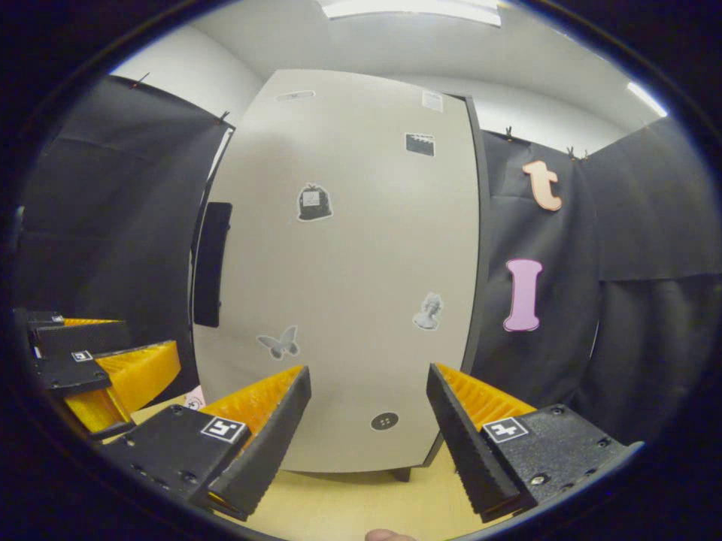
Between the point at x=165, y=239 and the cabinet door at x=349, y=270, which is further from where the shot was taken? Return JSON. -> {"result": "point at x=165, y=239"}
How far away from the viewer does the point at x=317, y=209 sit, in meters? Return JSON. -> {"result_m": 0.229}
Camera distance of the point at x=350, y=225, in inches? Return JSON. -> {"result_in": 9.3}
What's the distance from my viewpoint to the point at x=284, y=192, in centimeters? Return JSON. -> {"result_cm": 22.2}
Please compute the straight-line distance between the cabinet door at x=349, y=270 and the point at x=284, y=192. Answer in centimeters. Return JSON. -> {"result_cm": 11.0}
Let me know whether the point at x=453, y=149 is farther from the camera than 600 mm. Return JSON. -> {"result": false}
